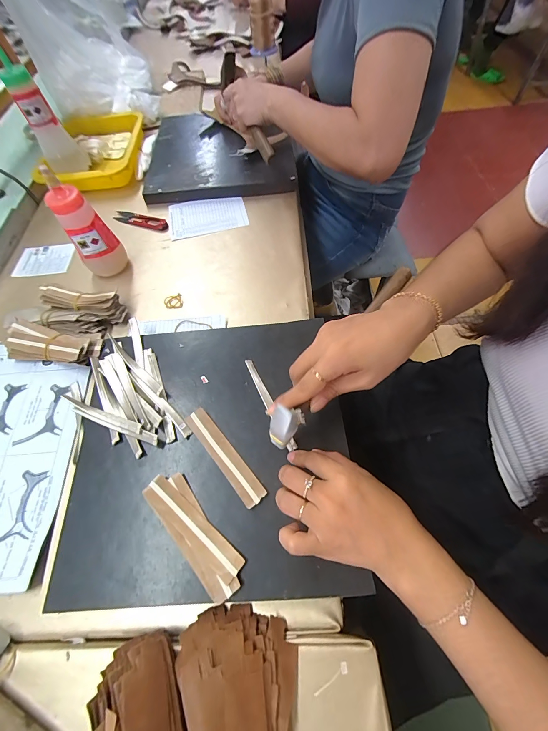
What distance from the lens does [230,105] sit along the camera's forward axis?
538mm

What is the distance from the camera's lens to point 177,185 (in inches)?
22.20

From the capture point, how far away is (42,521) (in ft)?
1.060

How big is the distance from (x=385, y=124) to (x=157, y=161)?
0.453m

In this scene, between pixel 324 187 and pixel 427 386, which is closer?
pixel 427 386

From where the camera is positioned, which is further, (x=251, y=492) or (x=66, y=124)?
(x=66, y=124)

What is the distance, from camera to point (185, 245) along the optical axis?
525mm

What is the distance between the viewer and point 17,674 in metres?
0.267

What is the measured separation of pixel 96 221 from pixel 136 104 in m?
0.473

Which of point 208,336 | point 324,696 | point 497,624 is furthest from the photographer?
point 208,336

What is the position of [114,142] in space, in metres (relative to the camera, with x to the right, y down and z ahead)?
(-0.366, -0.511, 0.681)

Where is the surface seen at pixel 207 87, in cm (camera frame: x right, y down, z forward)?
(-17.9, -75.1, 80.4)

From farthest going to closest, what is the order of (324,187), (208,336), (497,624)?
(324,187), (208,336), (497,624)

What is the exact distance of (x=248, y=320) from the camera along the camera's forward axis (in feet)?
1.464

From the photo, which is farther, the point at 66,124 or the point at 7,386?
the point at 66,124

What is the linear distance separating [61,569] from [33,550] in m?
0.054

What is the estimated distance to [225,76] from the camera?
53.2cm

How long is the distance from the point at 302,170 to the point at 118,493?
28.39 inches

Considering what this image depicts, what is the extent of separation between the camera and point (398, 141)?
422 mm

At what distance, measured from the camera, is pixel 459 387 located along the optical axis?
0.379m

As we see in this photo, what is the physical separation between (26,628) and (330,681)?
0.951ft

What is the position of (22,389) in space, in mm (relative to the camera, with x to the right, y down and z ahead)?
(-342, 32, 404)

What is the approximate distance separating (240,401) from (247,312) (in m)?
0.153
